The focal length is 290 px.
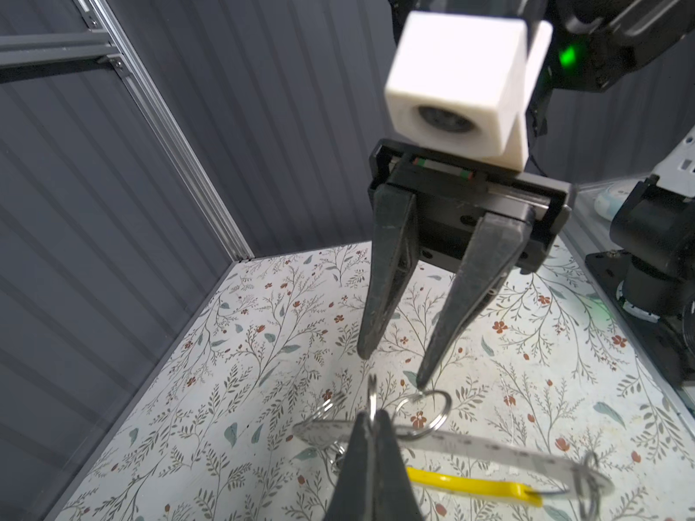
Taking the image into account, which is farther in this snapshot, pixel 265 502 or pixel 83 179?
pixel 83 179

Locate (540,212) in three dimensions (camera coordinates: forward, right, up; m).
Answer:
(0.129, 0.090, 0.021)

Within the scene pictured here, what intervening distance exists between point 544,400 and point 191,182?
0.766 meters

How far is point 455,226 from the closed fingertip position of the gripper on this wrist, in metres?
0.098

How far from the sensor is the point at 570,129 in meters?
0.516

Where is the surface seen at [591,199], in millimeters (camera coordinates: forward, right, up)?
(521, 467, 108)

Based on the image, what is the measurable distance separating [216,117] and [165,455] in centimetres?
56.7

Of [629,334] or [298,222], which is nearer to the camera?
[629,334]

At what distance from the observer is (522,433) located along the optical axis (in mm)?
287

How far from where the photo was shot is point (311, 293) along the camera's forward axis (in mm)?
577

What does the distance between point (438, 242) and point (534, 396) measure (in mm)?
253

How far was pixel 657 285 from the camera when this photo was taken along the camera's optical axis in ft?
0.968

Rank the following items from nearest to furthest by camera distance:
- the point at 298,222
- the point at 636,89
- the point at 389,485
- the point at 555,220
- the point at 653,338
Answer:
the point at 389,485
the point at 555,220
the point at 653,338
the point at 636,89
the point at 298,222

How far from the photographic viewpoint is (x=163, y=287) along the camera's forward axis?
62.3 centimetres

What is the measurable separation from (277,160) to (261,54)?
184mm

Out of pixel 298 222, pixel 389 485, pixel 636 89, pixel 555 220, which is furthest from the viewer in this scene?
pixel 298 222

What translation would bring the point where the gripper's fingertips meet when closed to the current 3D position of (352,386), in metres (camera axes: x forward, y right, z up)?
(0.301, 0.002, -0.107)

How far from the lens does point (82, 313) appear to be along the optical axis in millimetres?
490

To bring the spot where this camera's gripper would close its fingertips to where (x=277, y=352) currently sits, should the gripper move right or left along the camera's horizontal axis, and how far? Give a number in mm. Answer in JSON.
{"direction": "left", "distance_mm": 117}

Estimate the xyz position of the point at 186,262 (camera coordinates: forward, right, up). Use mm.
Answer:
(682, -352, -5)

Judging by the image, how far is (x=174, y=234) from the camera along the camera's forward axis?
2.170 ft

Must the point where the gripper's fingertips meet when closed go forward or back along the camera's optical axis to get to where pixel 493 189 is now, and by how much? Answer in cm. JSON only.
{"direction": "forward", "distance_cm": 4.1}

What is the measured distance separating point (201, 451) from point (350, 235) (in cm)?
48.7

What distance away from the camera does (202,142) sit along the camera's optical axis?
2.202 feet

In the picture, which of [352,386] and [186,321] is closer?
[352,386]

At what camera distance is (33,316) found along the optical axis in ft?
1.439

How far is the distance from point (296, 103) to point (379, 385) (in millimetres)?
501
